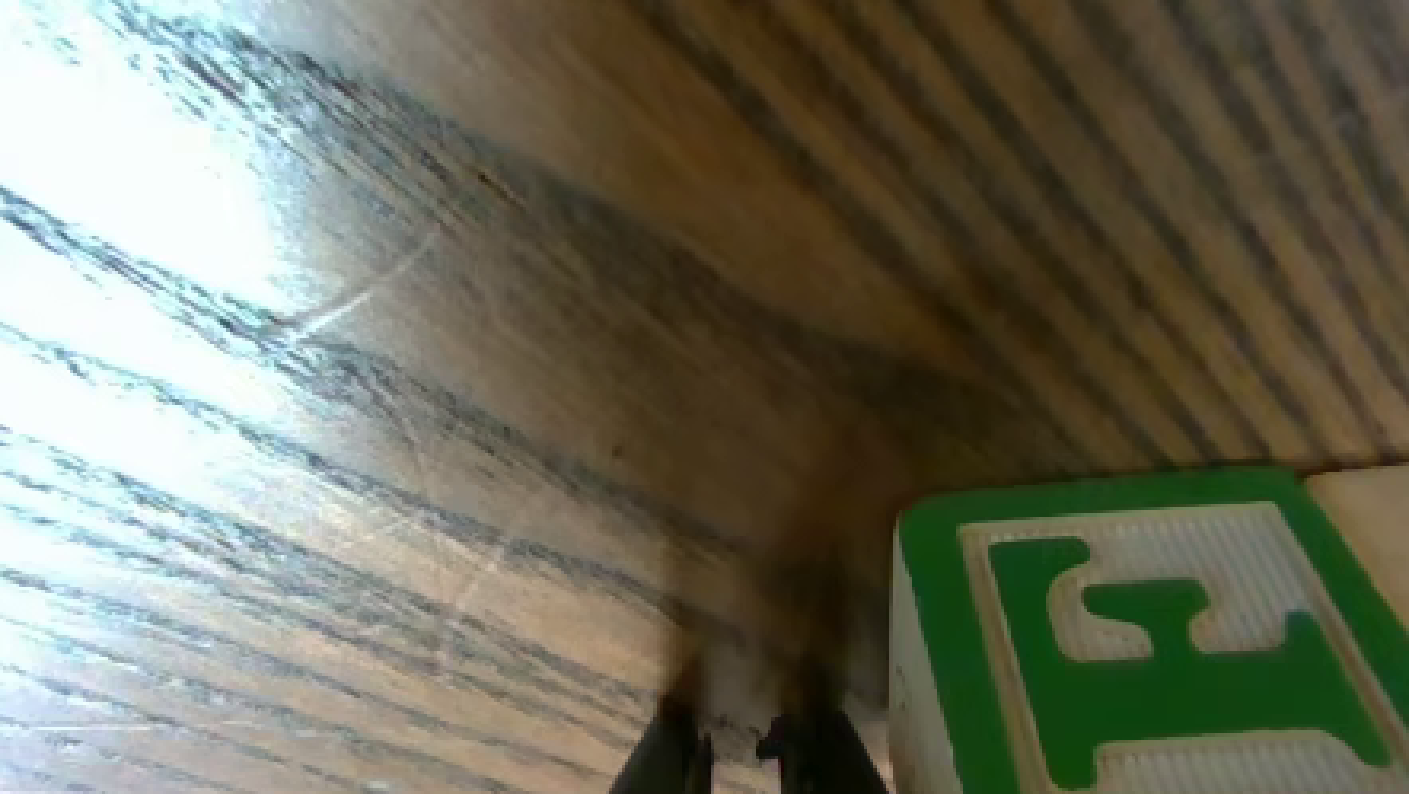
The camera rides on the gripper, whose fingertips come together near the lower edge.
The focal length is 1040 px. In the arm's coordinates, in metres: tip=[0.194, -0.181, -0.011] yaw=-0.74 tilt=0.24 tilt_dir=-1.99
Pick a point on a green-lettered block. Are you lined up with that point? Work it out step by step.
Green-lettered block: pixel (1187, 680)
Going straight down, the gripper lands at: (725, 747)
Gap right in the image: about 0.028 m
Gap up in the image: about 0.030 m
Image right, in the arm's axes = (cos(yaw), sin(yaw)) = (cos(-0.74), sin(-0.74)) = (0.738, -0.674)
Image up, in the arm's axes = (-sin(yaw), cos(yaw)) = (0.674, 0.738)
Move = gap right * image right + gap up * image up = 0.028 * (0.738, -0.674) + 0.030 * (0.674, 0.738) = (0.041, 0.003) m
New position = tip + move = (0.194, -0.181) + (0.041, 0.003) = (0.235, -0.178) m
Distance to move = sqrt(0.041^2 + 0.003^2) = 0.041 m
Lined up (within 0.02 m)? 0.041 >= 0.02, so no
